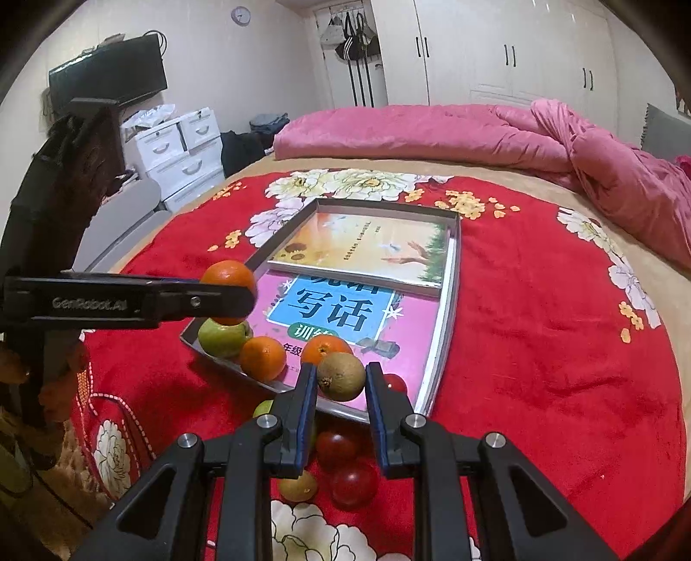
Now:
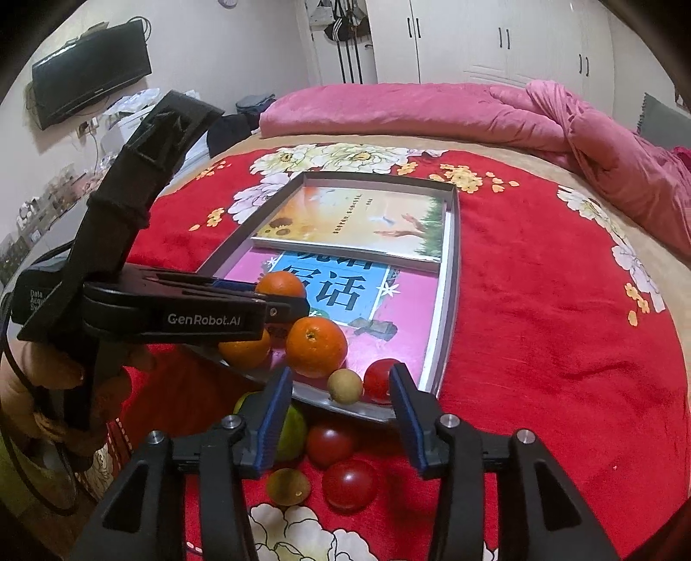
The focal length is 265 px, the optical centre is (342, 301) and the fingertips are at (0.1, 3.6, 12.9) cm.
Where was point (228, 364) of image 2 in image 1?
[247, 375]
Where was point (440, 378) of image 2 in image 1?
[434, 391]
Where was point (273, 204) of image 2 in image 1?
[288, 230]
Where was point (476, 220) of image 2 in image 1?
[476, 246]
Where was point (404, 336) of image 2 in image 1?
[406, 354]
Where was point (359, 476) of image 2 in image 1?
[360, 476]
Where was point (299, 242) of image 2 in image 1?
[312, 267]
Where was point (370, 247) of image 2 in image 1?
[377, 273]
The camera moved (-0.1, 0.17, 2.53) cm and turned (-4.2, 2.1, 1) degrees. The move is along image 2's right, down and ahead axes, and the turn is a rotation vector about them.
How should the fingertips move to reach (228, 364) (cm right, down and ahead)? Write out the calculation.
In image 1: (247, 375)
Lens distortion: too large to triangulate
Depth: about 16.4 cm
Right of the camera: about -7.7 cm
Down from the camera: about 4.3 cm
From the fingertips = (right, down, depth) - fingertips = (-7.7, 4.3, 16.4) - (0.1, 3.6, 12.9) = (-7.8, 0.7, 3.5) cm
Between the fingers? no
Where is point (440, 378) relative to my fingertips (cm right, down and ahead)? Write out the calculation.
In image 1: (434, 391)
Lens distortion: small
Without the rotation = (434, 391) rotated by (4.2, -2.1, -1) degrees = (423, 367)
Shift in x = 423 - 440 = -17 px
Pixels from centre = 423 - 342 = 81 px
Depth = (focal length * move right - pixels from centre * move ahead) / shift = (265 * (-0.1) - 81 * 2.53) / (-17) = (-26.5 - 204.93) / (-17) = -231.43 / (-17) = 13.6 cm
Right of the camera: about 5.4 cm
Down from the camera: about 4.3 cm
From the fingertips = (right, down, depth) - fingertips = (5.4, 4.3, 13.6) - (0.1, 3.6, 12.9) = (5.3, 0.7, 0.7) cm
Between the fingers? no
